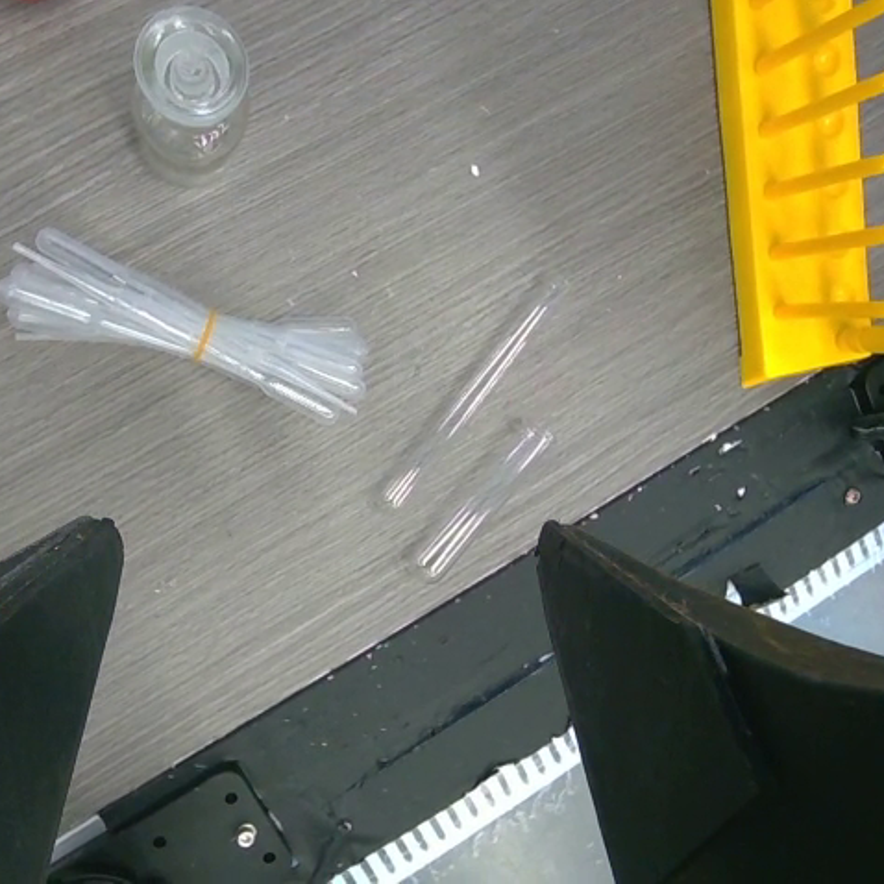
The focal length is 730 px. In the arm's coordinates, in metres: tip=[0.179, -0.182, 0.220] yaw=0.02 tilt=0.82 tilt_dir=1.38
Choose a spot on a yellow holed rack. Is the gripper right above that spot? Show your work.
Yellow holed rack: pixel (796, 171)
Going straight down, the gripper lands at: (240, 447)
Gap right in the picture ≈ 0.294 m
Gap up in the picture ≈ 0.143 m
Picture right, in the arm's axes = (cos(yaw), sin(yaw)) = (cos(0.02), sin(0.02)) = (1.000, 0.020)
Picture up, in the arm's axes = (-sin(yaw), cos(yaw)) = (-0.020, 1.000)
Move = gap right × picture right + gap up × picture up = 0.294 × (1.000, 0.020) + 0.143 × (-0.020, 1.000) = (0.291, 0.149) m
Goal = tip + move = (0.179, -0.182) + (0.291, 0.149) = (0.470, -0.033) m
Length of the move = √(0.291² + 0.149²) = 0.327 m
Lined up (within 0.02 m)? 0.327 ≥ 0.02, so no
